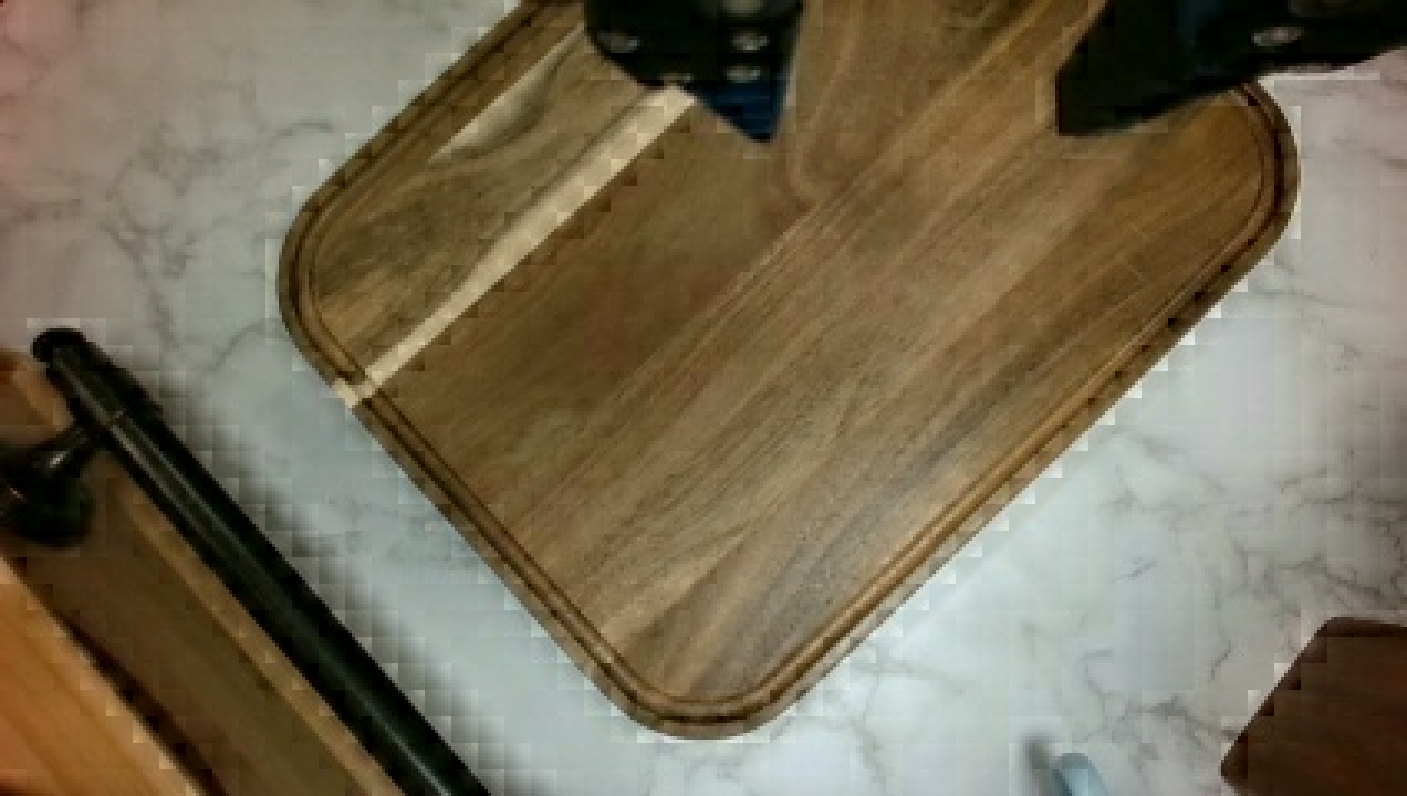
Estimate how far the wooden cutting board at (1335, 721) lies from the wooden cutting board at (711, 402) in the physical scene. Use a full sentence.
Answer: A string stretched from the wooden cutting board at (711, 402) to the wooden cutting board at (1335, 721) would measure 27.4 centimeters.
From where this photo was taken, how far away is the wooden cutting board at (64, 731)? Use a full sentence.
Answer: The distance between the lens and the wooden cutting board at (64, 731) is 32.7 centimeters.
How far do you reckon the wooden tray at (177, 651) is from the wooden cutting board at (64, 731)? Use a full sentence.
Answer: Between the wooden tray at (177, 651) and the wooden cutting board at (64, 731), the distance is 6.4 centimeters.
